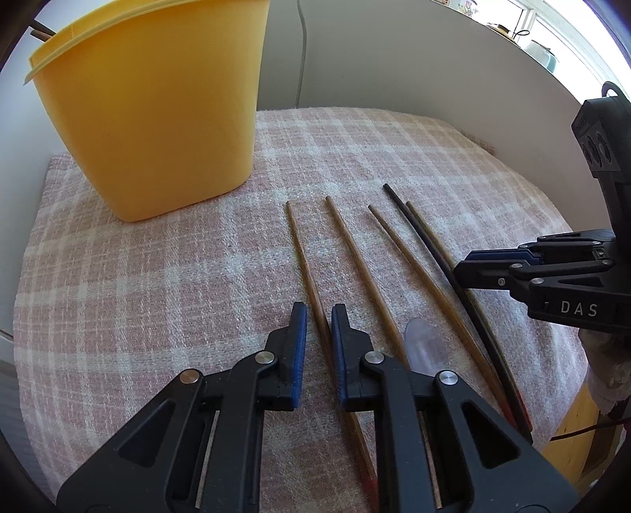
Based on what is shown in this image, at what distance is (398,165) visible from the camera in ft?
0.670

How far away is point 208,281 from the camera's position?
0.414 ft

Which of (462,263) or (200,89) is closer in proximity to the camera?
(200,89)

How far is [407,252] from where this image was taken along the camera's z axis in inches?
5.97

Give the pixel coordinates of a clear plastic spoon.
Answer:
(424, 347)

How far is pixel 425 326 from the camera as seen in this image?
0.129 m

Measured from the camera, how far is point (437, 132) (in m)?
0.261

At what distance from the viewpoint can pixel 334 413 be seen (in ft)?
0.330

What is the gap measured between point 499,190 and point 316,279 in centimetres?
24.8

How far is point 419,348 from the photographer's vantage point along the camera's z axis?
0.394ft

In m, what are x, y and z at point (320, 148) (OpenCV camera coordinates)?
(0.005, -0.088, 0.200)

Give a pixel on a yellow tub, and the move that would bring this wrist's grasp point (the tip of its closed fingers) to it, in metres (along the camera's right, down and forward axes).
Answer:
(153, 114), offset (-0.075, -0.098, -0.049)

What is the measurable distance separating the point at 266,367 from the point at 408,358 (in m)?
0.082

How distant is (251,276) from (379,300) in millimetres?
73

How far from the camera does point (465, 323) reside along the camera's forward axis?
13.3cm

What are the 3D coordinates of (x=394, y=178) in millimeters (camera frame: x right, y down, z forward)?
(67, -61, 193)

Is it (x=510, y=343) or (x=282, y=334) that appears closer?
(x=282, y=334)

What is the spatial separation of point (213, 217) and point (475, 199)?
9.19 inches

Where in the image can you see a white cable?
(303, 47)

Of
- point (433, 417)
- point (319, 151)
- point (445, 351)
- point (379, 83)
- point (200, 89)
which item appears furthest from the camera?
point (379, 83)
